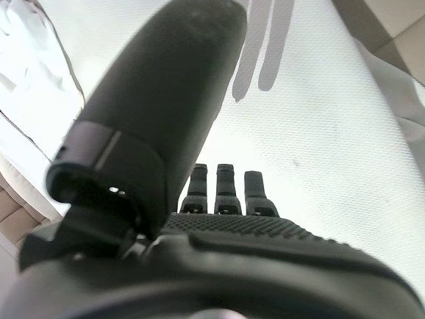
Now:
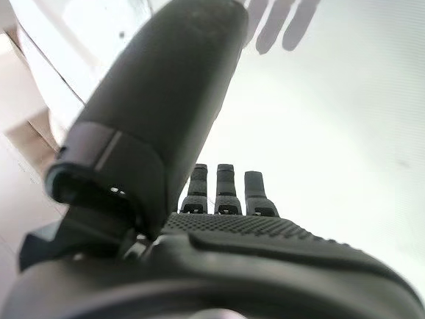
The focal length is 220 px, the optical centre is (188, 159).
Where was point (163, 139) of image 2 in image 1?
on the gripper
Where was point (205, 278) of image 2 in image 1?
on the gripper
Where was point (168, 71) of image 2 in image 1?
on the gripper
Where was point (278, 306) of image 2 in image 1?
on the gripper
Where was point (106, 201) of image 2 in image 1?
on the gripper
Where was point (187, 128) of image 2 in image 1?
on the gripper
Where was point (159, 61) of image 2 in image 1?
on the gripper
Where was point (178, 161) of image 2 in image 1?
on the gripper
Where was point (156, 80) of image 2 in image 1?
on the gripper
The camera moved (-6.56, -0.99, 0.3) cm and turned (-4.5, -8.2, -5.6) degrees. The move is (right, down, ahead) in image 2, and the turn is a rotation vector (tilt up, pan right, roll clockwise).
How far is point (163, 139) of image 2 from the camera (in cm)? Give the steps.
Match in image 1: it moves with the camera, so can't triangulate
Depth: about 5.7 cm
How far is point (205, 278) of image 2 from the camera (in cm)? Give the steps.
Match in image 1: it moves with the camera, so can't triangulate
Depth: about 5.0 cm
